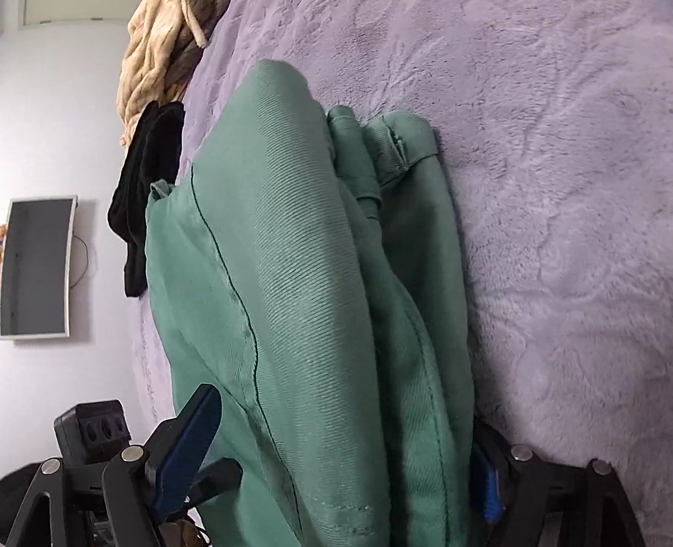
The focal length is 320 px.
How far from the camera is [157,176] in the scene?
0.396 meters

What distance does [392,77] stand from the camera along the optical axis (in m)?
0.107

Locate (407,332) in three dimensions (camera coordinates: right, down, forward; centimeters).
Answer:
(1.6, 1.3, 6.8)

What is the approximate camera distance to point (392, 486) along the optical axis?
0.063 m

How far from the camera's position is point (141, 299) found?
68.0 cm

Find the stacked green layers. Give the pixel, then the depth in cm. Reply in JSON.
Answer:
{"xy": [312, 284], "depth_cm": 6.2}

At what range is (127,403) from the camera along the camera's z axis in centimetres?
122.6

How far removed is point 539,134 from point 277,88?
7.1cm

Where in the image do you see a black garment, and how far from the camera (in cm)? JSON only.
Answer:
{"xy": [132, 203], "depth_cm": 39.8}

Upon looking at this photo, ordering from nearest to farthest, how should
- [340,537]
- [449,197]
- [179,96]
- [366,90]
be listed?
[340,537], [449,197], [366,90], [179,96]

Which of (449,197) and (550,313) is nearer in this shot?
(550,313)

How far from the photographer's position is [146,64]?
0.412 metres

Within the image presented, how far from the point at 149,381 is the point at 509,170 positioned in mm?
779

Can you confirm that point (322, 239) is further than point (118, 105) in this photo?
No

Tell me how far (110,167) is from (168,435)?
75.41 inches

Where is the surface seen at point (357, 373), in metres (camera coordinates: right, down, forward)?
(0.004, 0.020, 0.060)

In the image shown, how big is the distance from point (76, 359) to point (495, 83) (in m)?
1.729

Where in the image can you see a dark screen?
(38,268)

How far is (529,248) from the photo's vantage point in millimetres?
70

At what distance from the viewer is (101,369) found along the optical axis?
118.7cm
